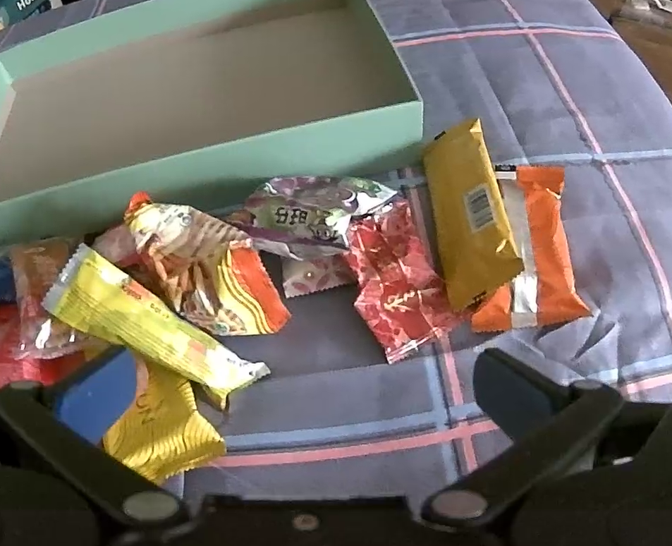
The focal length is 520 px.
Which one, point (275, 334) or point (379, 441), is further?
point (275, 334)

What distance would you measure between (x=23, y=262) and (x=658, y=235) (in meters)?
0.429

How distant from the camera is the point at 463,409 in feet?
0.880

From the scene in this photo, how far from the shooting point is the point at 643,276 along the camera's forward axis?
297 millimetres

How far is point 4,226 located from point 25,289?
78 mm

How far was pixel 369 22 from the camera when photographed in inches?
15.85

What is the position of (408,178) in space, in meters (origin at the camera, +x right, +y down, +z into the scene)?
(0.051, -0.066, 0.360)

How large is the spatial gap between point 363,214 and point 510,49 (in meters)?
0.260

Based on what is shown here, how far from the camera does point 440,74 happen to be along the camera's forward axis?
16.39 inches

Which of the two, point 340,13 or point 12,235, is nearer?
point 12,235

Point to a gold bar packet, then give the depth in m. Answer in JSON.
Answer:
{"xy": [470, 219], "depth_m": 0.302}

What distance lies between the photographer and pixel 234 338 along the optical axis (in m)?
0.306

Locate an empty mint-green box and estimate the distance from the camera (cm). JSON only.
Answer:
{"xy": [170, 176], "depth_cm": 32.6}

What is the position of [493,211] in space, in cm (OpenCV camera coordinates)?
(9.1, -3.4, 29.3)

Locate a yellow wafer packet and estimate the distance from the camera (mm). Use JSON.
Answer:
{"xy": [142, 317], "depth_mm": 248}

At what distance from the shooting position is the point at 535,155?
35.7 centimetres

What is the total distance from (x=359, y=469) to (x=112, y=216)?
236mm

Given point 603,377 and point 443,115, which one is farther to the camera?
point 443,115

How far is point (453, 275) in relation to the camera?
0.986 ft

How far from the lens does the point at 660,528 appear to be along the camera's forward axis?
0.048m
